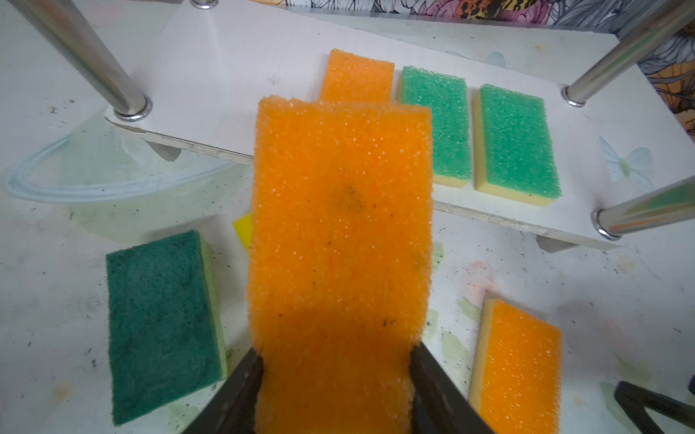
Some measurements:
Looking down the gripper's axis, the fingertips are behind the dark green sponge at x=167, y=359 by 5.3 centimetres.
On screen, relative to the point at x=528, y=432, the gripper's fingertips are higher.
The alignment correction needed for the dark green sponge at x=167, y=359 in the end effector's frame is 12.3 centimetres left and 8.3 centimetres down.
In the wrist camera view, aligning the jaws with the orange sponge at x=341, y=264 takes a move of 0.2 centimetres right and 3.7 centimetres up.
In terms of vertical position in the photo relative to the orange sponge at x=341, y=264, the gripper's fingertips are further down.
